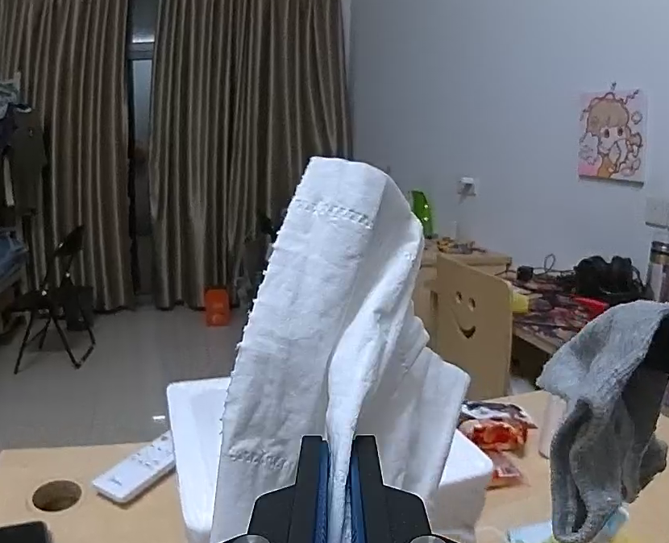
Who is nearer to the camera, the spot at [194, 333] or the spot at [661, 29]?
The spot at [661, 29]
For this image, determine the depth of the spot at [230, 189]. Use cm.
352 cm
How far back from the lens is the spot at [232, 132] (cm)?
348 cm
Tell me if the spot at [250, 159] is nearer to the camera than 270 cm. Yes or no?
No
